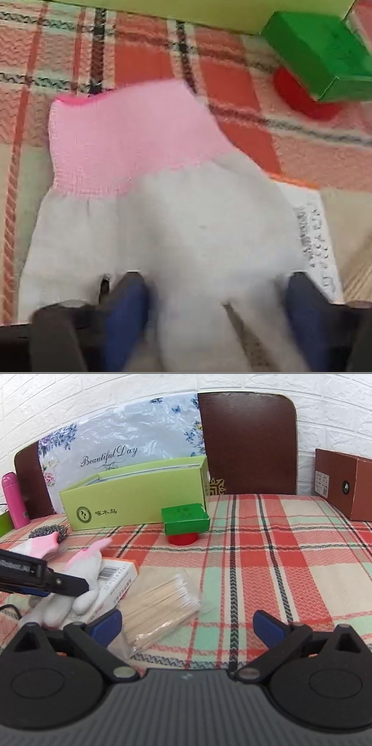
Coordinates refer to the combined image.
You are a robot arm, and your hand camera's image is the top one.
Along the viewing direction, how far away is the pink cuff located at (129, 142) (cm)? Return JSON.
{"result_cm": 18.9}
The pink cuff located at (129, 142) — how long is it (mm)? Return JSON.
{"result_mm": 67}
